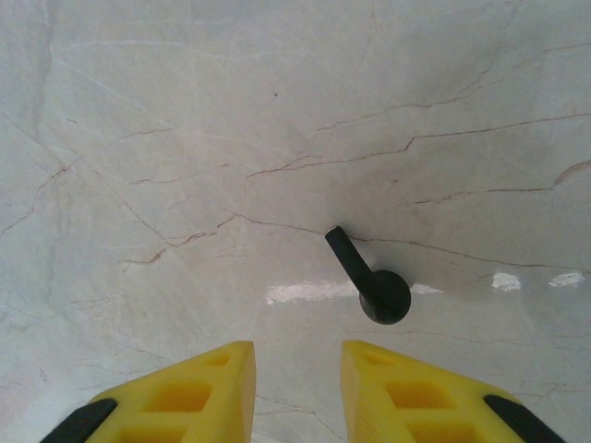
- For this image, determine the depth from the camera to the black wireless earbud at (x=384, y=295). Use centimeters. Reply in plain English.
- Close to 10.3 cm.
